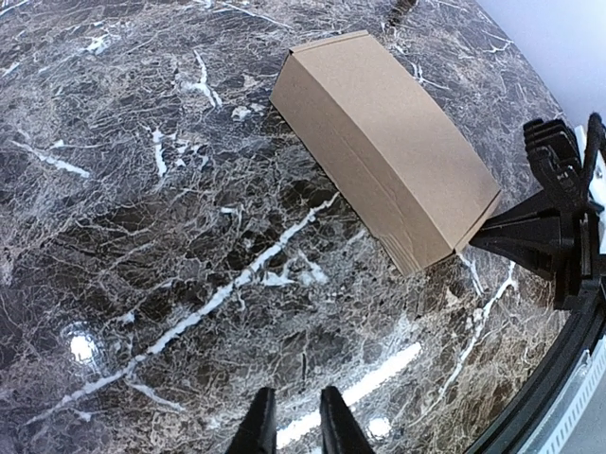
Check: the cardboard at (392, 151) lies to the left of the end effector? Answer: Nope
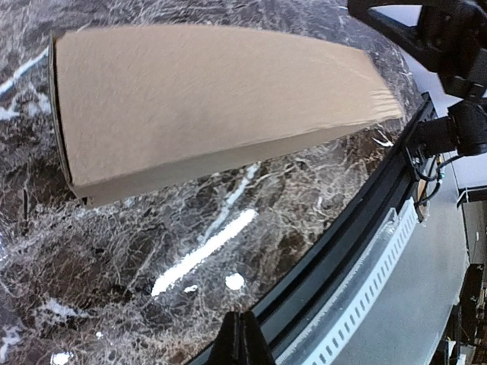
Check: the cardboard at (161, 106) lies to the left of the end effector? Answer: Yep
